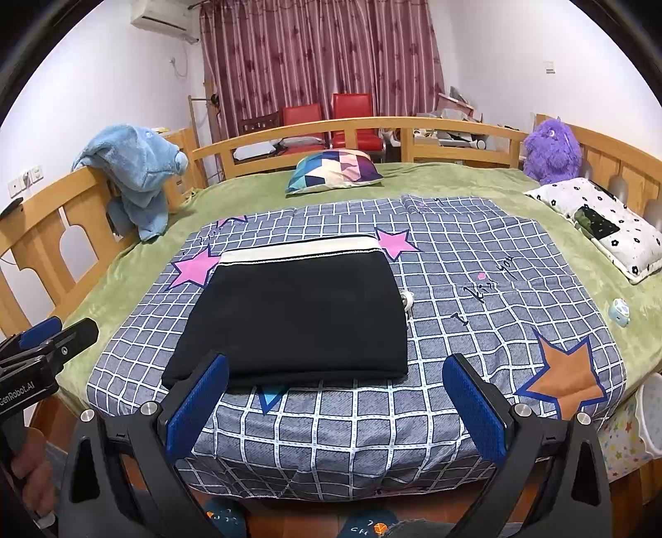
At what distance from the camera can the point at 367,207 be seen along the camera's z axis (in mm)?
718

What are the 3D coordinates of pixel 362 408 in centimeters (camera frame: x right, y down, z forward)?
(3.1, 14.5, 26.7)

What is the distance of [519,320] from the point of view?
1.045ft

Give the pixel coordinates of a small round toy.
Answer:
(620,313)

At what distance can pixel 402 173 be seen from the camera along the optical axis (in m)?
1.019

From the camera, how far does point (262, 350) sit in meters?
0.298

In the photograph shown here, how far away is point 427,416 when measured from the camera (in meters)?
0.243

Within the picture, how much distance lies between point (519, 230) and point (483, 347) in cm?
39.9

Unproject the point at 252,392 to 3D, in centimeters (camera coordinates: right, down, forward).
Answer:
(-10.6, 14.2, 29.4)

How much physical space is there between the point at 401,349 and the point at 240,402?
21.3 centimetres

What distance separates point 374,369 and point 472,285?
0.833 feet

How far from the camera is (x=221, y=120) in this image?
6.957 feet

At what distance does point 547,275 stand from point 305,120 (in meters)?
2.325

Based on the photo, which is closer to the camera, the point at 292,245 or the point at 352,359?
the point at 352,359

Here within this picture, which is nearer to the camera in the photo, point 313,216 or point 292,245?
point 292,245

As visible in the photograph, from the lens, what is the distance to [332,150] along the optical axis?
3.480 feet

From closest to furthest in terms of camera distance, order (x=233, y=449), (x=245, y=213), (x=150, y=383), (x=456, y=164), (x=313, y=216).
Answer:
1. (x=233, y=449)
2. (x=150, y=383)
3. (x=313, y=216)
4. (x=245, y=213)
5. (x=456, y=164)

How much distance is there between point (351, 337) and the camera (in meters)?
0.308
